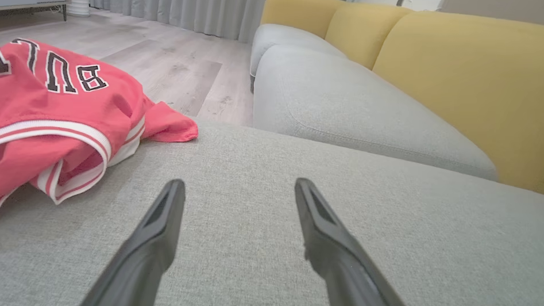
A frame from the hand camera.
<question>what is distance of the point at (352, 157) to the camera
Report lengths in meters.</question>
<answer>0.427 meters</answer>
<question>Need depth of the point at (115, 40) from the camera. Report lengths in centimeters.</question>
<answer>214.8 centimeters</answer>
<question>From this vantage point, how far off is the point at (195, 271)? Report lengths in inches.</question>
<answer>7.4 inches</answer>
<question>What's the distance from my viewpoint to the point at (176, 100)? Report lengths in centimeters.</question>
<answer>139.8 centimeters</answer>
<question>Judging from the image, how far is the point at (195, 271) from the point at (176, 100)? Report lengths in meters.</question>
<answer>1.332 meters</answer>
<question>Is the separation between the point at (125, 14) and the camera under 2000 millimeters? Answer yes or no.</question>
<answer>No</answer>
